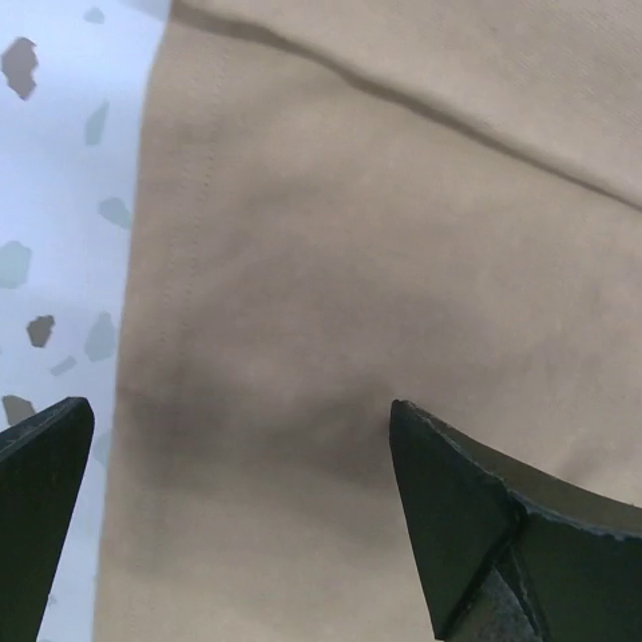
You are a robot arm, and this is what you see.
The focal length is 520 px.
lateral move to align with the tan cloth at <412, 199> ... Right 2 in.
